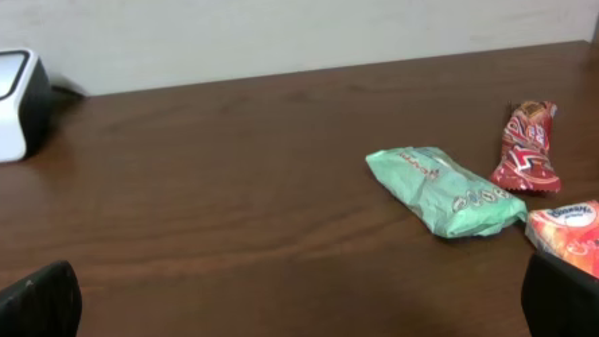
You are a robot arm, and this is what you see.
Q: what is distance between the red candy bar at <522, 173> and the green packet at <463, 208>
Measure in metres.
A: 0.081
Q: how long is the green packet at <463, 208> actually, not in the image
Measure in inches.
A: 4.6
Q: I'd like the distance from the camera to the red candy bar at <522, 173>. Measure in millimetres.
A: 354
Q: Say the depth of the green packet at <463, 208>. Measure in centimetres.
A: 31.1
